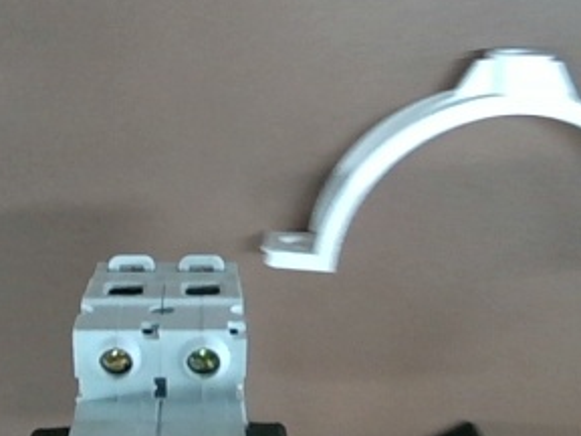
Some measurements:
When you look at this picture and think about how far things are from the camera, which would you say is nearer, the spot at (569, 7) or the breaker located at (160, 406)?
breaker located at (160, 406)
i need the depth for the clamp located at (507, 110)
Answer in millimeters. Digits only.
248
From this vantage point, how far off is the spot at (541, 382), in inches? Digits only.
11.9
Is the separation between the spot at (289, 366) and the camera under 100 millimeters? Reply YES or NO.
NO
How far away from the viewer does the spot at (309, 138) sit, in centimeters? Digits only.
26.3
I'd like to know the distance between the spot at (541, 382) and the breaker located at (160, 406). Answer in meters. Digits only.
0.189
